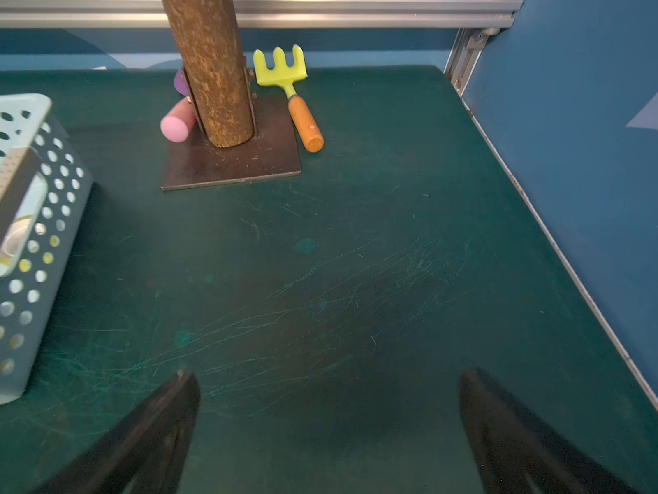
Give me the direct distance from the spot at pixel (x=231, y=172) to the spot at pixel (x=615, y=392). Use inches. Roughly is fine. 15 inches
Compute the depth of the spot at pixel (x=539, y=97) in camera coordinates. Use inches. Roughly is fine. 13 inches
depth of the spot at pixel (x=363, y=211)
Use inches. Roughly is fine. 12 inches
